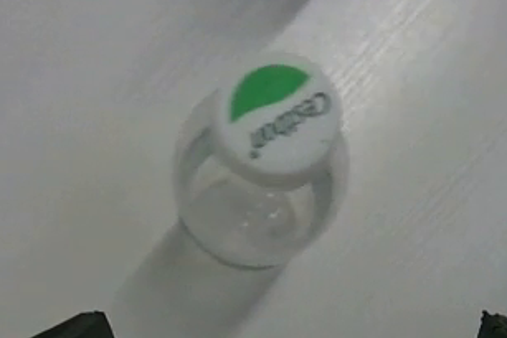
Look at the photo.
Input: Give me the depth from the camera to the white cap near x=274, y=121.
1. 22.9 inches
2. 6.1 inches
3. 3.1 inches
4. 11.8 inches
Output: 2.
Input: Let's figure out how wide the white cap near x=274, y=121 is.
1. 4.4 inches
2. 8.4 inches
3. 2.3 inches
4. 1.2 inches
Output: 4.
